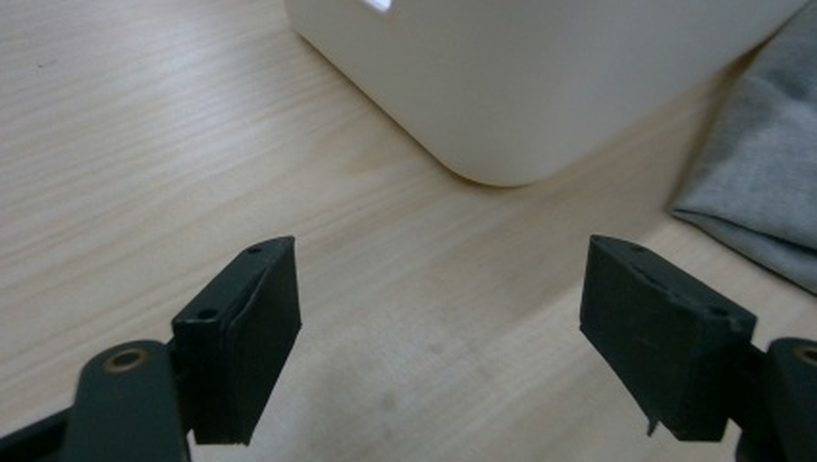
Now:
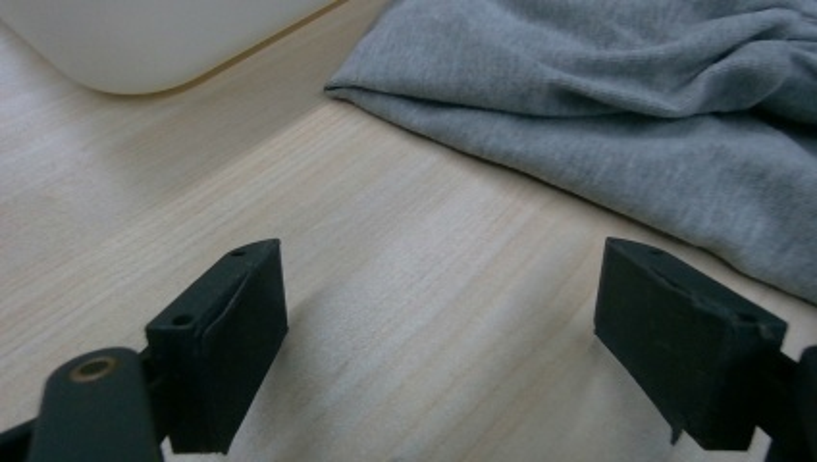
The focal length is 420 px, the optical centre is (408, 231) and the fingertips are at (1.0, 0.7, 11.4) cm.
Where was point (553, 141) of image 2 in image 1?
out of view
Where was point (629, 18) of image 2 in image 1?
out of view
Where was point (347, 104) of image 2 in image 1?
[693, 228]
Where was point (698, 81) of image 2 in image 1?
out of view
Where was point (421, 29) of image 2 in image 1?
[800, 174]
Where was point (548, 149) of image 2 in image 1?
out of view
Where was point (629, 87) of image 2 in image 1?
out of view
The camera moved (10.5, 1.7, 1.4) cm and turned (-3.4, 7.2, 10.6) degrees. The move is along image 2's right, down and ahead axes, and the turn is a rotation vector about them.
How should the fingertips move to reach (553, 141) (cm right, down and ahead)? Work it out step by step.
Same point in image 1: out of view, so can't triangulate
Depth ≈ 13.4 cm
Right of the camera = (x − centre x) × depth / focal length = (553 − 408) × 13.4 / 420 = 4.6 cm
Down from the camera = (y − centre y) × depth / focal length = (141 − 231) × 13.4 / 420 = -2.9 cm
Offset = (right, down, depth) − fingertips = (4.6, -2.9, 13.4) − (1.0, 0.7, 11.4) = (3.6, -3.6, 2.0) cm
Between the fingers? no
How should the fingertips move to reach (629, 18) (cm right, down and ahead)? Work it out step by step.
Same point in image 1: out of view, so can't triangulate
Depth ≈ 15.1 cm
Right of the camera ≈ 8.0 cm
Down from the camera ≈ -7.8 cm
Offset = (right, down, depth) − fingertips = (8.0, -7.8, 15.1) − (1.0, 0.7, 11.4) = (7.0, -8.5, 3.7) cm
Between the fingers? no
